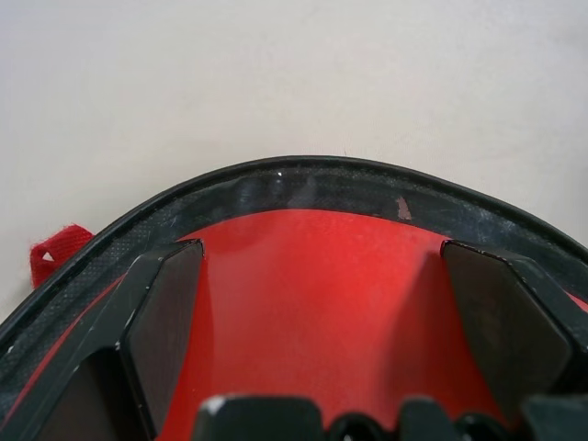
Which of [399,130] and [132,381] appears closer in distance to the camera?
[132,381]

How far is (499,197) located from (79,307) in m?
0.14

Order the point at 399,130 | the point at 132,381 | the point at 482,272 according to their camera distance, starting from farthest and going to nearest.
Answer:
the point at 399,130
the point at 482,272
the point at 132,381

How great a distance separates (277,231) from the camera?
111mm

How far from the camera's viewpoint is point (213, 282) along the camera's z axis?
0.333 ft

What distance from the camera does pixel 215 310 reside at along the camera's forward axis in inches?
3.83

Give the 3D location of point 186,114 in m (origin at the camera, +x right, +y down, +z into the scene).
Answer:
(-0.046, -0.046, 0.155)

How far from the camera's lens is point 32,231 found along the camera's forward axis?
123mm

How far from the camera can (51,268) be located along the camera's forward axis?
4.41 inches

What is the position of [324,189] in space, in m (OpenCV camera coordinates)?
(0.010, -0.011, 0.119)

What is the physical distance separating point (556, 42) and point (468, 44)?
46 mm

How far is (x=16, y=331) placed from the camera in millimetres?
88

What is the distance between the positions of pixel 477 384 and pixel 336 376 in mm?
32

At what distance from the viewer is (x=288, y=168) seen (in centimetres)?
12.2

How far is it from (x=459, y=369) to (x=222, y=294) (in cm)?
6.3

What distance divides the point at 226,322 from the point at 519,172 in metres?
0.12

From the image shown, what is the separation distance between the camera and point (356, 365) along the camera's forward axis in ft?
0.30

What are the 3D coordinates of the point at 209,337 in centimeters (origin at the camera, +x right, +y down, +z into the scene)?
(-2.2, 3.0, 9.3)

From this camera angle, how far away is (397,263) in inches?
4.18

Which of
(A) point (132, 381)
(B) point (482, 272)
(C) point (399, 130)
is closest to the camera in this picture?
(A) point (132, 381)

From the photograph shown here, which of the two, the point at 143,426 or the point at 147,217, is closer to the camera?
the point at 143,426

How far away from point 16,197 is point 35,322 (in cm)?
6.3

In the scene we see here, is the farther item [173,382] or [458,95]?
[458,95]
